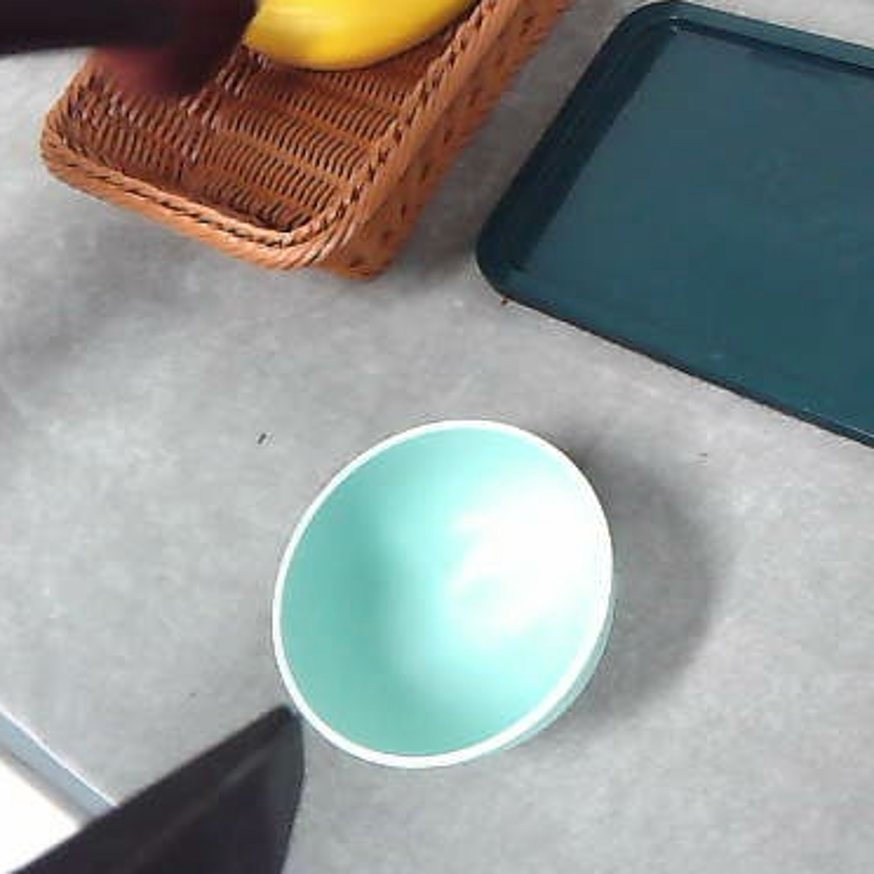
Is the tool tip left of the dark teal tray near <858, 238>?

yes

Would a 57 cm advance of the TCP along its approach vector fall short of the dark teal tray near <858, 238>?

no

